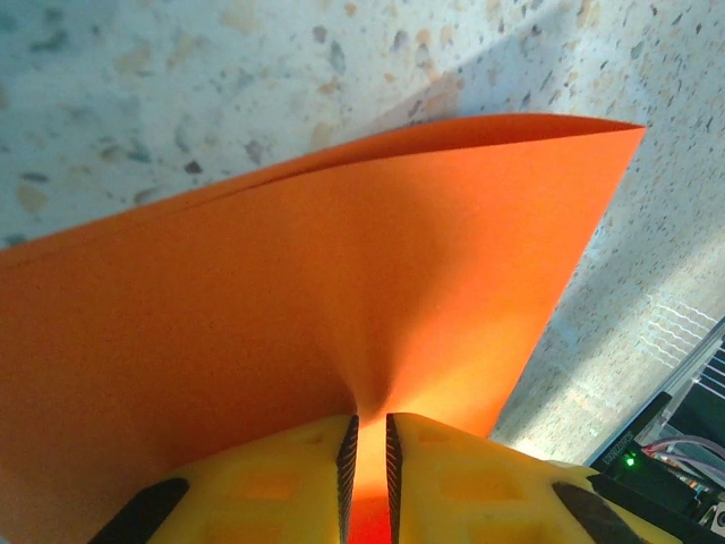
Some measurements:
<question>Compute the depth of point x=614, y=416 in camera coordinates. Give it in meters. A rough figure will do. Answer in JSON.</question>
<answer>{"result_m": 0.33}</answer>
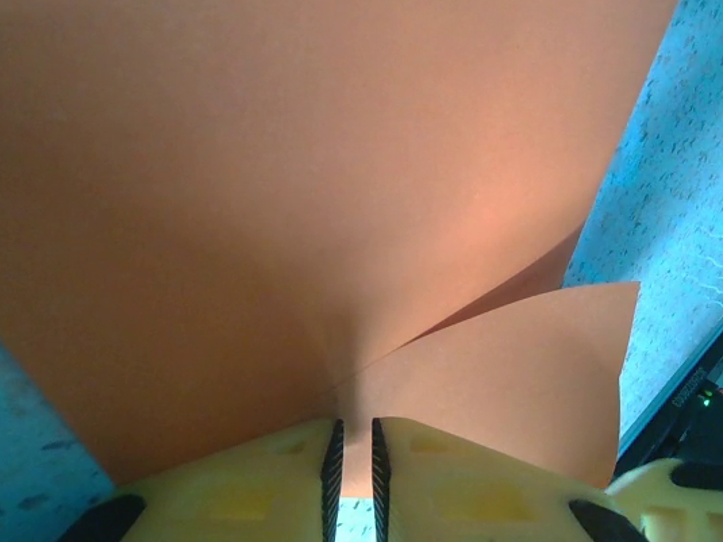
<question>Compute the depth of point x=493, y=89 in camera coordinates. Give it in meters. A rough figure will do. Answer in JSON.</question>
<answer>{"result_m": 0.08}</answer>
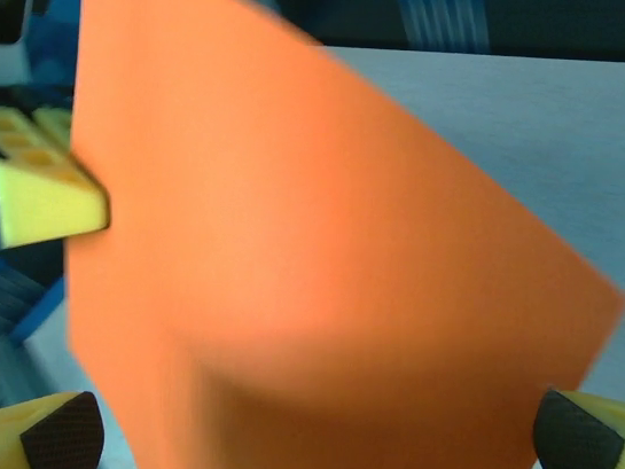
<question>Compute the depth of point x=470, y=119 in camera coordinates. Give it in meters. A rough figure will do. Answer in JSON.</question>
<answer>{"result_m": 0.56}</answer>
